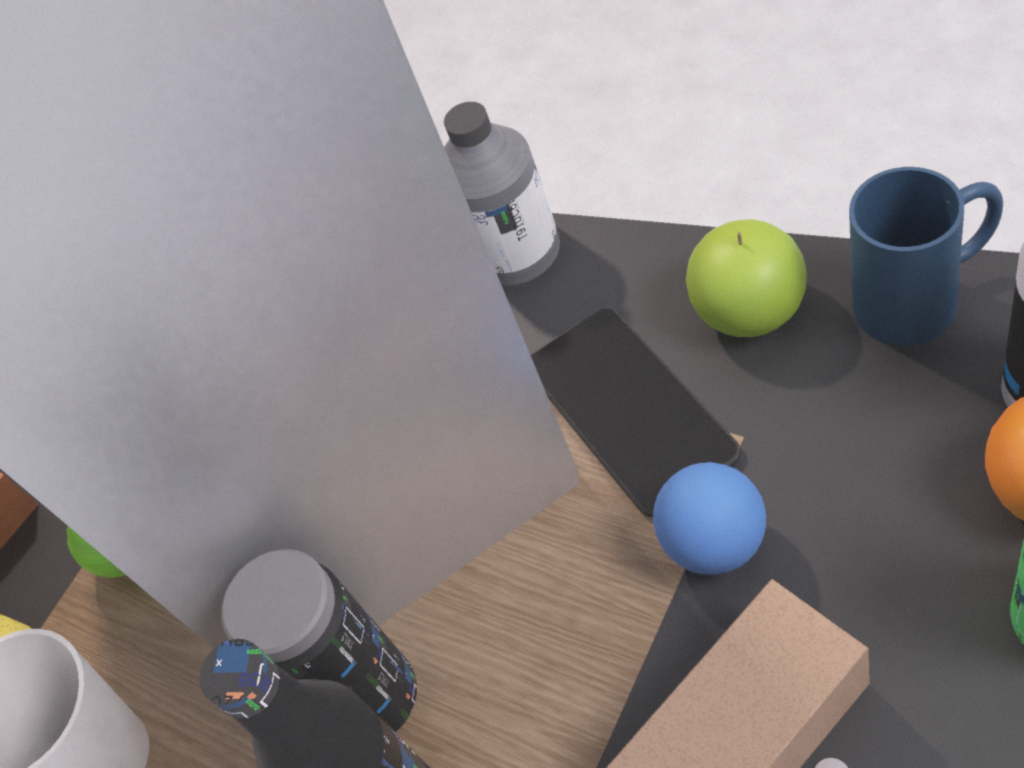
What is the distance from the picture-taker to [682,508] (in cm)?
71.4

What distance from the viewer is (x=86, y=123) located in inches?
17.99

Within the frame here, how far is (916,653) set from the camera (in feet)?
2.294

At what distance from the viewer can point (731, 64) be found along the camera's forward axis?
6.180 feet

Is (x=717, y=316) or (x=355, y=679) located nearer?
(x=355, y=679)

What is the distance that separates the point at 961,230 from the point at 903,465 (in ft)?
0.482

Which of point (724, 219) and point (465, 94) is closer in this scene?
point (724, 219)

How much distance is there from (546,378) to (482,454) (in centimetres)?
13.9

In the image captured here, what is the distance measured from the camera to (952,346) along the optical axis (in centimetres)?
80.1

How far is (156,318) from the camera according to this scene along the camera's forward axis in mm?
533

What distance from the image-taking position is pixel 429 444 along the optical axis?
2.287 feet

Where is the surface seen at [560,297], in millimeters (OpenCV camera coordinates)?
(35, -63, 903)

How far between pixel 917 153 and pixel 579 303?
0.987 meters

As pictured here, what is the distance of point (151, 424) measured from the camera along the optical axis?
572 mm

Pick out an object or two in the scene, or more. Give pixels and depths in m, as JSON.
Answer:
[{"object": "phone", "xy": [629, 406], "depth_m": 0.827}, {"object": "bottle", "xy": [299, 715], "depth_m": 0.565}]

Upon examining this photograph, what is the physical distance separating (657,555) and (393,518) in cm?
16.9

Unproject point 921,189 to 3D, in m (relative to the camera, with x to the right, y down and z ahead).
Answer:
(0.256, -0.122, 0.773)

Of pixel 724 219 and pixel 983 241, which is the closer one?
pixel 983 241
